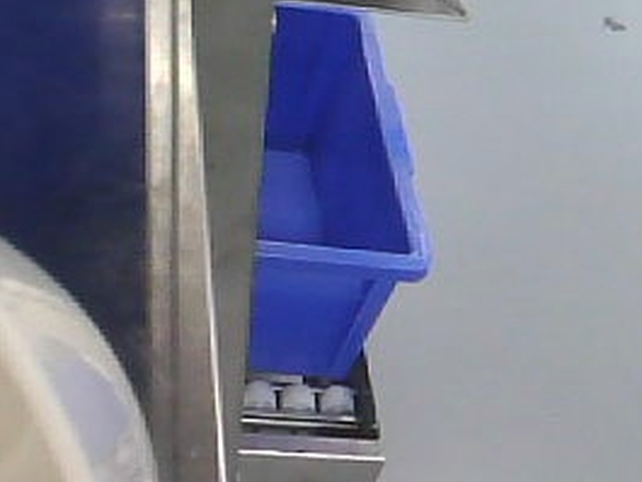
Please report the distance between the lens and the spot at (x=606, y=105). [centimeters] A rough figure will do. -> 176 centimeters
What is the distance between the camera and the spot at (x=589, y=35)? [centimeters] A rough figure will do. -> 190 centimeters
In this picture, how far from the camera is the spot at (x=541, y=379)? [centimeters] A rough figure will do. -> 135 centimeters
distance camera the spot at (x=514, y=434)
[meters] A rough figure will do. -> 1.29 meters
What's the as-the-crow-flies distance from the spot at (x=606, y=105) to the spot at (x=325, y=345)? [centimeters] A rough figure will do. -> 90 centimeters
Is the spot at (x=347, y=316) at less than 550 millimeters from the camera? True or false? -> false
